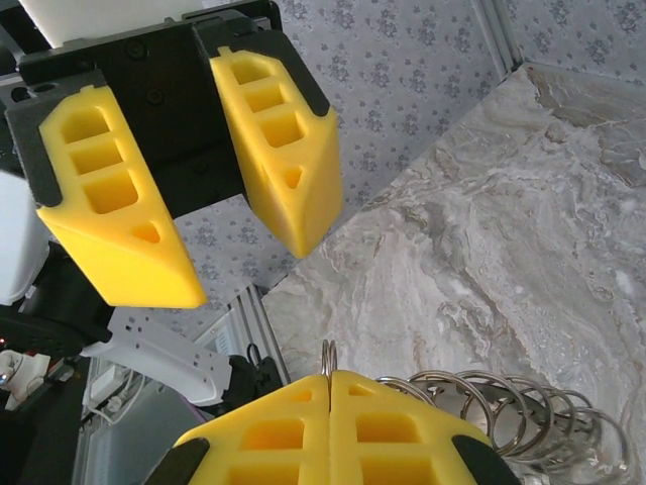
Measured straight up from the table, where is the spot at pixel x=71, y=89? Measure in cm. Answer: 49.9 cm.
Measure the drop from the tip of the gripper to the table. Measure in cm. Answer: 42.5 cm.
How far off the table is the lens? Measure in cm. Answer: 50.2 cm.
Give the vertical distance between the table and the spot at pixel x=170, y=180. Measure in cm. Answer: 45.7 cm.
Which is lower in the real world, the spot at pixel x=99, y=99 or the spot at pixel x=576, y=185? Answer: The spot at pixel x=576, y=185.
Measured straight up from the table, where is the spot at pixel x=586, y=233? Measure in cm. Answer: 0.0 cm.
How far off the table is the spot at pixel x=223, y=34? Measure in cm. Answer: 48.1 cm.
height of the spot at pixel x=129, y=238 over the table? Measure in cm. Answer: 47.4 cm.
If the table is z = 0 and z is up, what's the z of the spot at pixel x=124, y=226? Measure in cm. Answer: 47.6 cm.
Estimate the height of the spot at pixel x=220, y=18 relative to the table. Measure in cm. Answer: 48.4 cm.
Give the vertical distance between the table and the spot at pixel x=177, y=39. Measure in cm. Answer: 48.8 cm.
